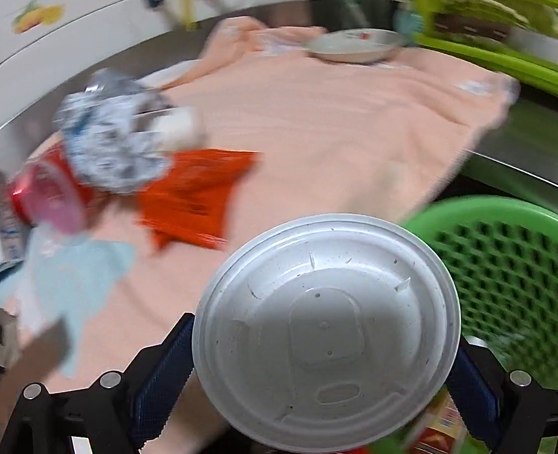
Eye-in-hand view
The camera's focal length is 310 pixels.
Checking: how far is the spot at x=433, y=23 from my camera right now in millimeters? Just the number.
336

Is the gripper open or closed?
It is closed around an object.

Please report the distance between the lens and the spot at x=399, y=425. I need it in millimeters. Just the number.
76

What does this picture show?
It shows a gripper holding a round white item near a cloth-covered surface with assorted items and a green basket.

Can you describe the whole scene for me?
A black gripper holds a round white object with a raised rim in front of a surface covered with a peach-coloured cloth. On the left are a crumpled silver wrapper, a red-orange packet and a red cylindrical item, and a whitish dish sits at the back. A green basket with holes is on the right, with some items inside it.

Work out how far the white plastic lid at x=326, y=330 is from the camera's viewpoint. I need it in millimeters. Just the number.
110

